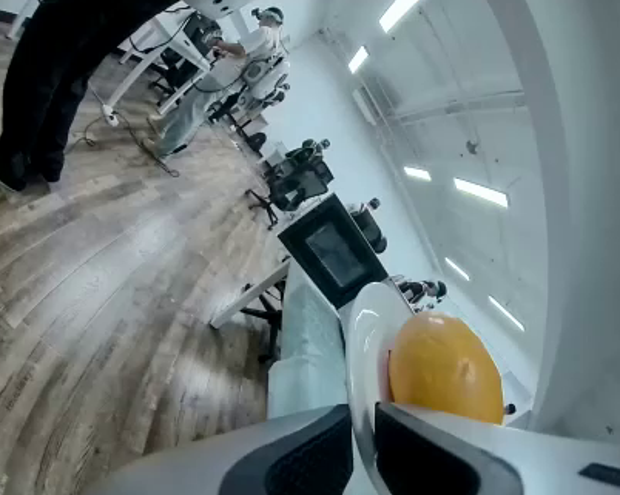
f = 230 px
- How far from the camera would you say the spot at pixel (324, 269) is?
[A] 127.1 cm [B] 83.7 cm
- B
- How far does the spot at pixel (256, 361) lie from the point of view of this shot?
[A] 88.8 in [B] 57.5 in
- B
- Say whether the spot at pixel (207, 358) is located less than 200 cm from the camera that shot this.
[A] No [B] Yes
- B
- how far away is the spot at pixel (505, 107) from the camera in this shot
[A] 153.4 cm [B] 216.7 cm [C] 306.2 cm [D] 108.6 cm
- B
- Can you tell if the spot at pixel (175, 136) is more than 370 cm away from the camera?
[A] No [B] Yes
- A
